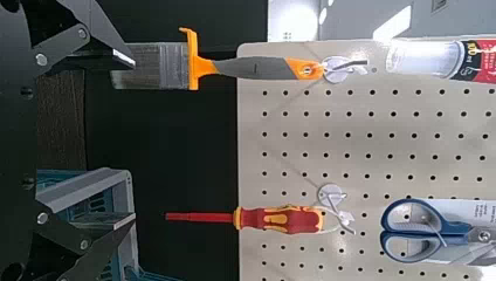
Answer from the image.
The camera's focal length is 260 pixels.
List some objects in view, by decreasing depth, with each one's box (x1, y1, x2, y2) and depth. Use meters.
1. white pegboard: [239, 41, 496, 281], 0.348 m
2. red yellow screwdriver: [165, 205, 324, 234], 0.289 m
3. orange gray paintbrush: [111, 28, 367, 90], 0.278 m
4. blue scissors: [380, 199, 496, 263], 0.267 m

